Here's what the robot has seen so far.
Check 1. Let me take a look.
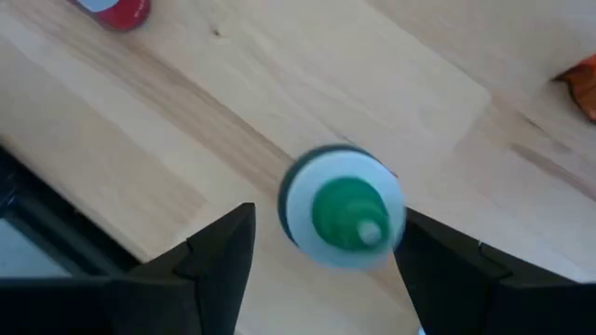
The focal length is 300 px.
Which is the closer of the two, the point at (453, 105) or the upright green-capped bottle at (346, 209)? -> the upright green-capped bottle at (346, 209)
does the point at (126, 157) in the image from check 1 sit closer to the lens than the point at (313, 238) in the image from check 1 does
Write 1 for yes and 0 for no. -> 0
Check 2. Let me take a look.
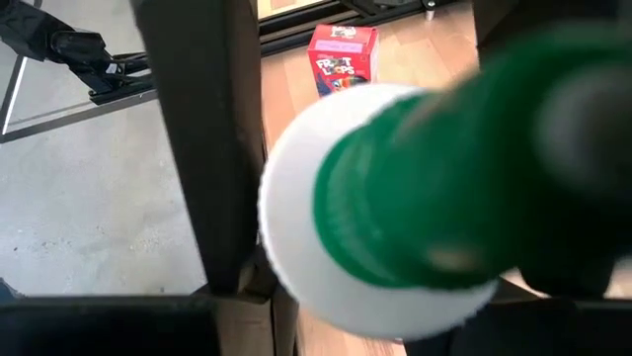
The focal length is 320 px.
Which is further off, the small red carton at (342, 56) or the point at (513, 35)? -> the small red carton at (342, 56)
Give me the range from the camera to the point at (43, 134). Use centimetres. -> ~177.6 centimetres
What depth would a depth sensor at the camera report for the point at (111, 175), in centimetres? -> ~157.2 centimetres
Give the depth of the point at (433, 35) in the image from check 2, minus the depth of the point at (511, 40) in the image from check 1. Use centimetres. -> 34.2 centimetres
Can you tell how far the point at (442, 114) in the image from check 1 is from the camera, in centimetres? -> ~16.3 centimetres
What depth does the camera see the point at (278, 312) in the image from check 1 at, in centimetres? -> ~16.3 centimetres
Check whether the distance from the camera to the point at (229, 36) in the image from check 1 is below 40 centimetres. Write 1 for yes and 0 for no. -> 1
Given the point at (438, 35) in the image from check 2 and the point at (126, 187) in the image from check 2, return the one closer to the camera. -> the point at (438, 35) in the image from check 2
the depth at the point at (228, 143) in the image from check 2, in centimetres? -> ~4.2 centimetres
